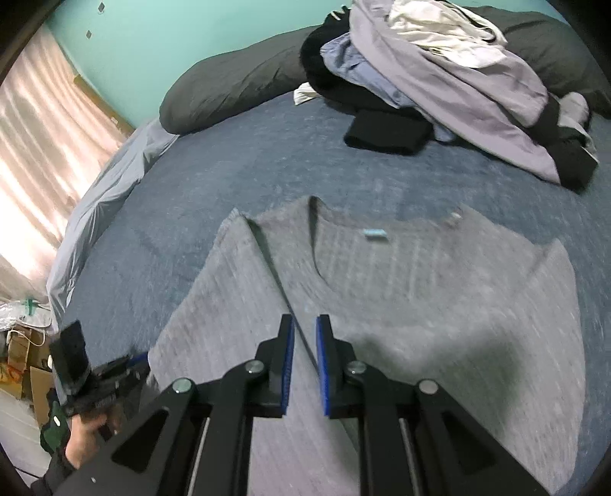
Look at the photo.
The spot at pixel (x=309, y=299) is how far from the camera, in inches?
That's 8.2 inches.
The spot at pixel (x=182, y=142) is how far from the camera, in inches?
That's 30.3 inches.
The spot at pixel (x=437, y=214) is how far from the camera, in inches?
That's 8.4 inches.
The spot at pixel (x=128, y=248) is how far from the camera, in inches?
That's 18.7 inches.
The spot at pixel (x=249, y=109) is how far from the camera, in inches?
That's 24.1 inches.
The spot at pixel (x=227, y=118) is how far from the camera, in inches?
That's 25.9 inches.
